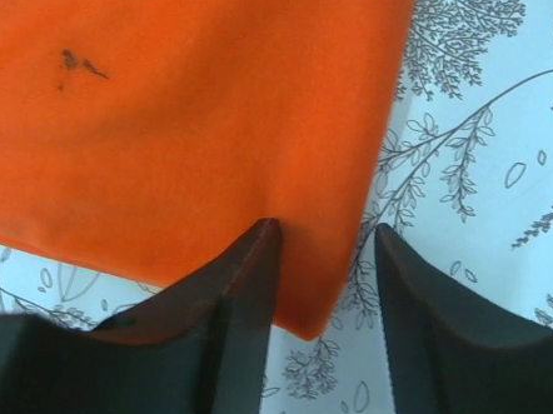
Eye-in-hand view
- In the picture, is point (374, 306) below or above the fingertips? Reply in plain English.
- Point (374, 306) appears below the fingertips in the picture.
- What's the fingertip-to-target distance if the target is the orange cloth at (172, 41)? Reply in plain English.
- Distance is 7.0 centimeters.
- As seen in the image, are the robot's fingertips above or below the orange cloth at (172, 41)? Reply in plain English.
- In the image, the robot's fingertips are below the orange cloth at (172, 41).
